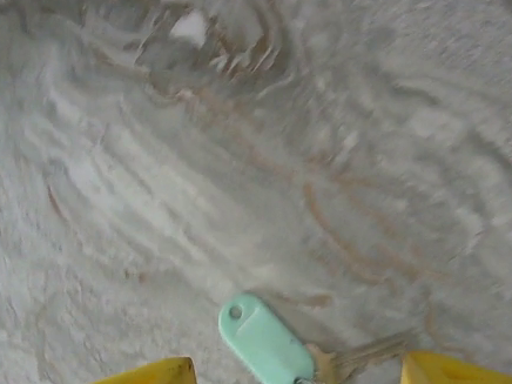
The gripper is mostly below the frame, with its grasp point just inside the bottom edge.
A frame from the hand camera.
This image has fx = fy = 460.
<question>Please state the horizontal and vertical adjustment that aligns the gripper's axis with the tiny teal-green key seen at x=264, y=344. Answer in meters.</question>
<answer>left: 0.013 meters and down: 0.062 meters</answer>
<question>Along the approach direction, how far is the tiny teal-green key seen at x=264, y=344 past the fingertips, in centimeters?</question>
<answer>approximately 7.7 centimeters</answer>
